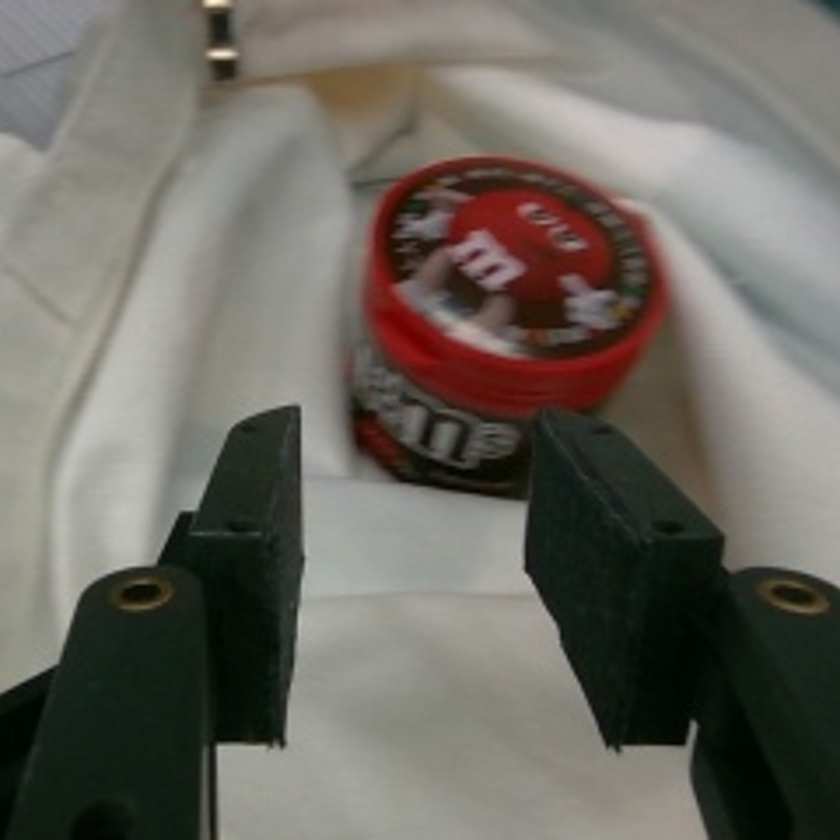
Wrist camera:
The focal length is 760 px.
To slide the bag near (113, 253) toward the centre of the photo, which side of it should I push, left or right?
left
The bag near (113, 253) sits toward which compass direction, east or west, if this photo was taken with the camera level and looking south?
east
